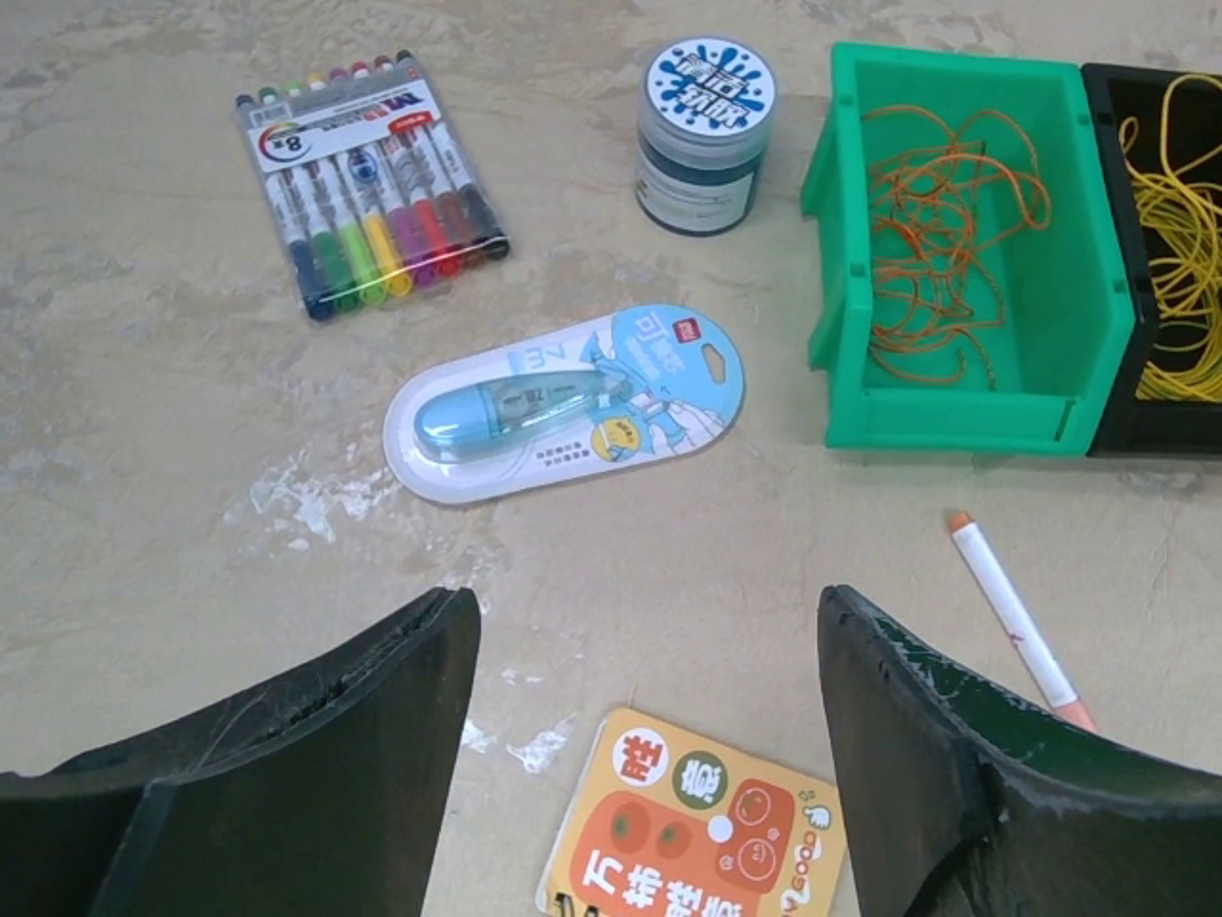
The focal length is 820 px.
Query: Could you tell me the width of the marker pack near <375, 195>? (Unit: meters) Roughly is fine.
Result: 0.10 m.
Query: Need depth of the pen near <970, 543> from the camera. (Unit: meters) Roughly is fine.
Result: 0.37 m.
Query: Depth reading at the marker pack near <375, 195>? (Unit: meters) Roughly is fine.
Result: 0.40 m.
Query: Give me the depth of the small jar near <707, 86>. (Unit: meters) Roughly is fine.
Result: 0.37 m.
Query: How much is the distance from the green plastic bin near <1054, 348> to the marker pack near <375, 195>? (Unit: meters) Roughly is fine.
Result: 0.34 m.
